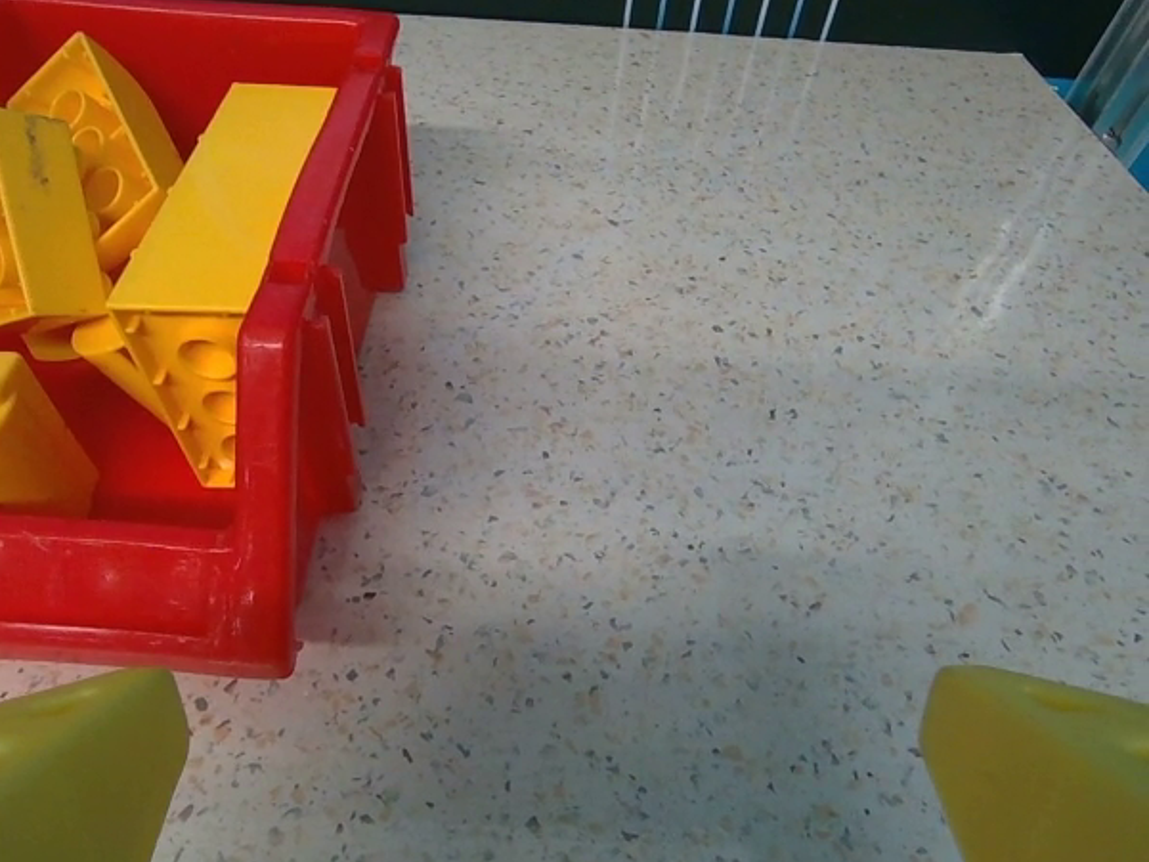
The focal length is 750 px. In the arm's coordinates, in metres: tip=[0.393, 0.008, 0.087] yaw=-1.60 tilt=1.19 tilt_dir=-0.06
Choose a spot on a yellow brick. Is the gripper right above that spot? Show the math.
Yellow brick: pixel (4, 190)
Going straight down, the gripper lands at: (523, 853)
Error right in the picture ≈ -0.123 m
Error up in the picture ≈ 0.116 m
Picture right, in the arm's axes = (cos(yaw), sin(yaw)) = (cos(-1.60), sin(-1.60)) = (-0.029, -1.000)
Picture up, in the arm's axes = (-sin(yaw), cos(yaw)) = (1.000, -0.029)
Move = error right × picture right + error up × picture up = -0.123 × (-0.029, -1.000) + 0.116 × (1.000, -0.029) = (0.120, 0.120) m
Target = tip + move = (0.393, 0.008) + (0.120, 0.120) = (0.513, 0.128) m
Distance to move = √(0.120² + 0.120²) = 0.170 m
Lined up (within 0.02 m)? 0.170 ≥ 0.02, so no
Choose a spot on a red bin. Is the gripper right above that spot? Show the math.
Red bin: pixel (182, 574)
Going straight down, the gripper lands at: (523, 853)
Error right in the picture ≈ -0.067 m
Error up in the picture ≈ 0.037 m
Picture right, in the arm's axes = (cos(yaw), sin(yaw)) = (cos(-1.60), sin(-1.60)) = (-0.029, -1.000)
Picture up, in the arm's axes = (-sin(yaw), cos(yaw)) = (1.000, -0.029)
Move = error right × picture right + error up × picture up = -0.067 × (-0.029, -1.000) + 0.037 × (1.000, -0.029) = (0.039, 0.066) m
Target = tip + move = (0.393, 0.008) + (0.039, 0.066) = (0.432, 0.074) m
Distance to move = √(0.039² + 0.066²) = 0.077 m
Lined up (within 0.02 m)? 0.077 ≥ 0.02, so no
